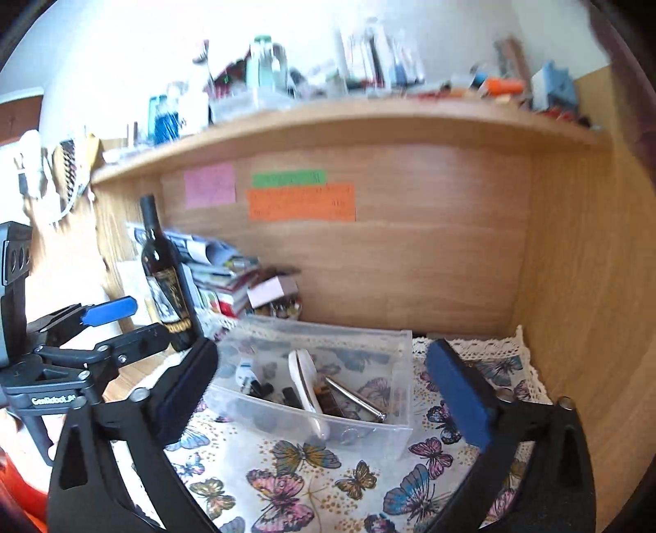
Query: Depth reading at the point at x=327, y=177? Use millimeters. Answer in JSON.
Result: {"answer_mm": 407}
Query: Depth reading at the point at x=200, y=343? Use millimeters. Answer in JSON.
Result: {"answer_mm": 98}
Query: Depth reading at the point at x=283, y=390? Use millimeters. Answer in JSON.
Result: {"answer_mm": 322}
